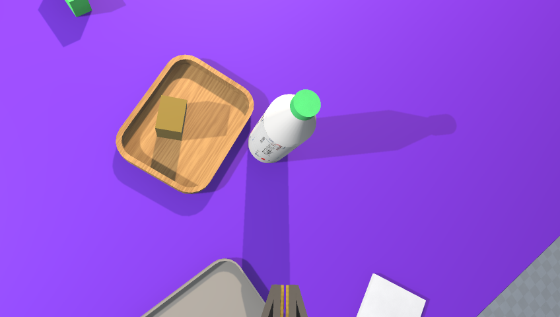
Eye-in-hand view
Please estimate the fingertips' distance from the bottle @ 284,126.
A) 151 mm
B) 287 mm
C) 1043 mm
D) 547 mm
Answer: B
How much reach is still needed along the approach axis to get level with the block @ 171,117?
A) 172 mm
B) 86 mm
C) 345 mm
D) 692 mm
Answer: C
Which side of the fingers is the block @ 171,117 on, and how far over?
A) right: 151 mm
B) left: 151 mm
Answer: B
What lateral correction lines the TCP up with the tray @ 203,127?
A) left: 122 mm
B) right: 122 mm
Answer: A
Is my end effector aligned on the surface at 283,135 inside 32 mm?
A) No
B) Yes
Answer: A
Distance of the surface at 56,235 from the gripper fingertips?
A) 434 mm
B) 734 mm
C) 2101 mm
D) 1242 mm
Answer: A
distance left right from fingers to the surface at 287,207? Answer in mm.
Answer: right: 1 mm
